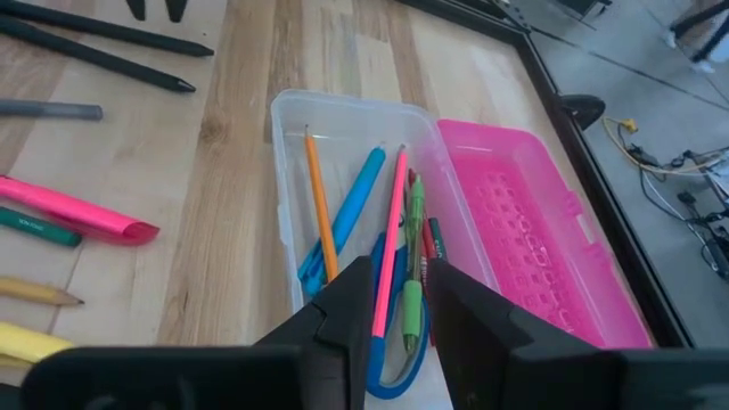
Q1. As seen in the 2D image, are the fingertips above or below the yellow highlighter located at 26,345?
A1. Above

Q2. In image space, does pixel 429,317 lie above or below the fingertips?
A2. Below

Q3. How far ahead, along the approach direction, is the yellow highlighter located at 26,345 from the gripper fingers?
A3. Approx. 30mm

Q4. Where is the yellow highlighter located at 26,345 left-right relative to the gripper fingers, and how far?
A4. 155mm to the left

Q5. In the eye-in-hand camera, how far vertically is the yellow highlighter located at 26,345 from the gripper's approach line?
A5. 55mm down

